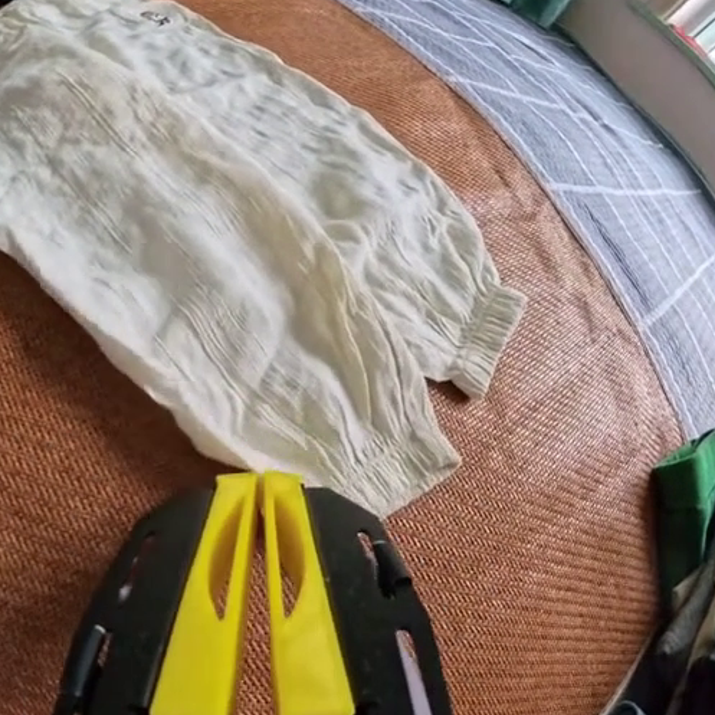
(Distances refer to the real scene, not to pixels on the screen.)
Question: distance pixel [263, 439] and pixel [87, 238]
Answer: 16.9 cm

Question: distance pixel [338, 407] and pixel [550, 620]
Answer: 23.0 cm

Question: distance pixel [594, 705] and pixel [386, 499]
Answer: 28.3 cm

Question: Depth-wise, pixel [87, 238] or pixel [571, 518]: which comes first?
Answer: pixel [87, 238]

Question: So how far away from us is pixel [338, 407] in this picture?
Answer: 23.7 cm

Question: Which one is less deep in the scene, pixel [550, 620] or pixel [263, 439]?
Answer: pixel [263, 439]

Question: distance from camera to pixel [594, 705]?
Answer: 23.6 cm

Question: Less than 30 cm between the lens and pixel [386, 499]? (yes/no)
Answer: yes

